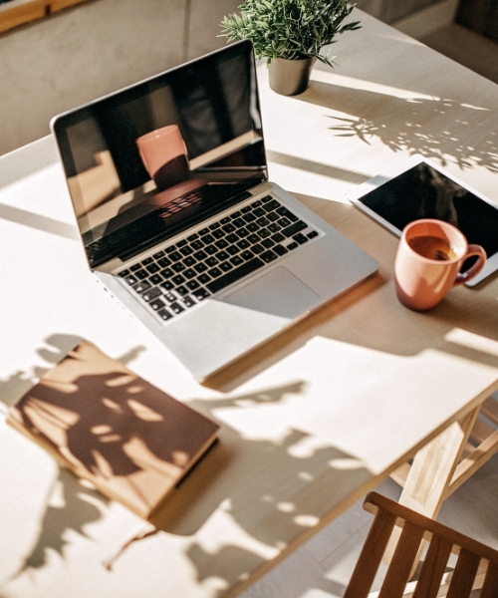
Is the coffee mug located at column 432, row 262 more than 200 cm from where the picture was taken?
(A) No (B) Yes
A
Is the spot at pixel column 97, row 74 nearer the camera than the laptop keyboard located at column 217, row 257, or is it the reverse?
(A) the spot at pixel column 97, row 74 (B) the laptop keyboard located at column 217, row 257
B
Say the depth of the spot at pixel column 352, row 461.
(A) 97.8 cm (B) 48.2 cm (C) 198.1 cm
A
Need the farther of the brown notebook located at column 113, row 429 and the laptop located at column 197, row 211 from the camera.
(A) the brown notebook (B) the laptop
B
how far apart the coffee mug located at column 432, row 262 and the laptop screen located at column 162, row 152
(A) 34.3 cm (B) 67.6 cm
A
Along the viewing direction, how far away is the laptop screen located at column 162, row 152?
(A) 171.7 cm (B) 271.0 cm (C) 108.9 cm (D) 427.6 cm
C
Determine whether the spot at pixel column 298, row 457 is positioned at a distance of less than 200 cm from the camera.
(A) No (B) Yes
B
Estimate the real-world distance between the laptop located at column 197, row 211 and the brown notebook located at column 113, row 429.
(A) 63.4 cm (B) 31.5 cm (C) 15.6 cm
B
